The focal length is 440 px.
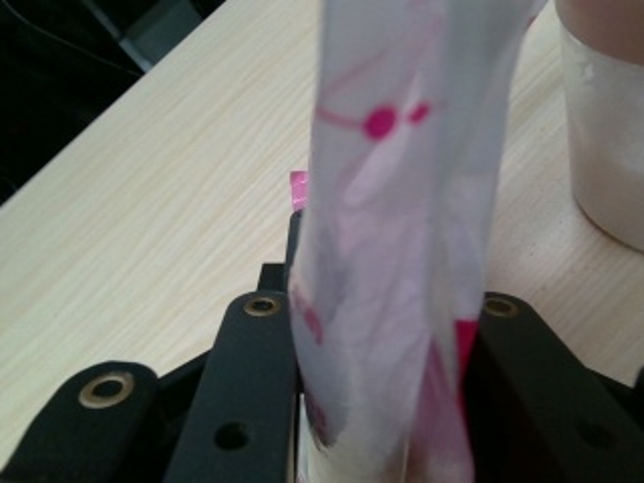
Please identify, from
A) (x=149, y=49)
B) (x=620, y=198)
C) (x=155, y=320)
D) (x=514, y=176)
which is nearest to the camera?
(x=620, y=198)

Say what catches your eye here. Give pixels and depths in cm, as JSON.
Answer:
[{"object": "pink snack pouch", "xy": [391, 250], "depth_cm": 6.2}]

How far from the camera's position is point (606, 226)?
14.7cm

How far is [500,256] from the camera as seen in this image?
166mm

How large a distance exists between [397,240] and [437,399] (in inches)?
0.99

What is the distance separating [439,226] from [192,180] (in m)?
0.27

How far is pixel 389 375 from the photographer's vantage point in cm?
6.6

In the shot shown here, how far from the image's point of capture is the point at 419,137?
58 millimetres

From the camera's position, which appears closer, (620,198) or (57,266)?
(620,198)

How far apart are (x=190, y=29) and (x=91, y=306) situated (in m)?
1.51

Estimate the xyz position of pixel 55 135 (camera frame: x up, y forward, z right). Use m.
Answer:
(0.364, 1.502, -0.917)

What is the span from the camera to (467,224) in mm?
62

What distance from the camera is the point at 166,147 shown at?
344 millimetres

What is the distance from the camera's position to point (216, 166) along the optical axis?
295mm

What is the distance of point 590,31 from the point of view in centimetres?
9.4

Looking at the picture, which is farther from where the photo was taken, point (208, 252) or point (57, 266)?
point (57, 266)

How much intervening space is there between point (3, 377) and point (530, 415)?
1.082 feet

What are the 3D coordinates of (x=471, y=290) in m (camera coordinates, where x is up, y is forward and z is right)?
(-0.007, 0.064, 0.022)
